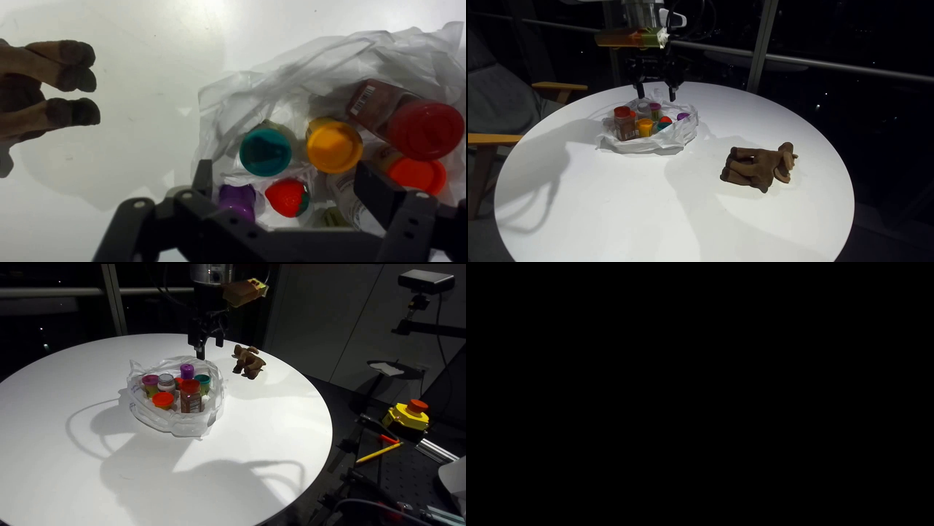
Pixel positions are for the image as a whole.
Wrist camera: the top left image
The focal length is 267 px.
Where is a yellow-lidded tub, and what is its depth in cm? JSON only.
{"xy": [335, 147], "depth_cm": 25.1}
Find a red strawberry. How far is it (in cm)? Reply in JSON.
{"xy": [287, 198], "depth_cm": 28.9}
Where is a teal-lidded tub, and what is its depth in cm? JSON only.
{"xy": [265, 153], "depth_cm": 26.1}
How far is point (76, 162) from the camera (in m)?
0.352
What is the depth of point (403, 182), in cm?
25.6
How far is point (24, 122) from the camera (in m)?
0.275
